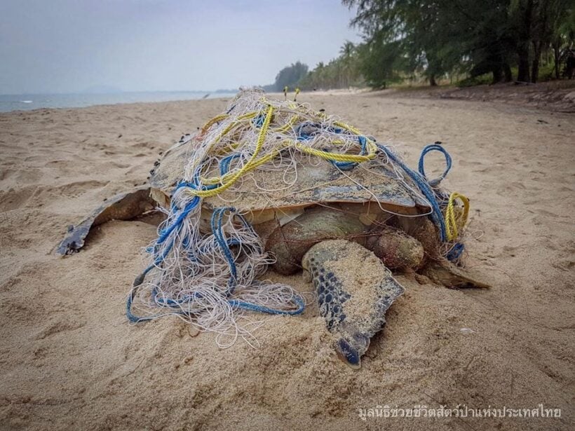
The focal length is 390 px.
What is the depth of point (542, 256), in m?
1.095
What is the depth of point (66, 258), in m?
1.079
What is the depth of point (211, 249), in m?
0.969
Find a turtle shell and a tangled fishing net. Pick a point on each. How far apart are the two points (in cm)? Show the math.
Turtle shell: at (303, 190), depth ~ 94.8 cm
Tangled fishing net: at (230, 241), depth ~ 96.5 cm
Gap across the image ~ 21.9 cm
Depth gap = 96.5 - 94.8 = 1.7 cm
Total distance = sqrt(gap across the image**2 + depth gap**2) = sqrt(21.9**2 + 1.7**2) = 22.0 cm
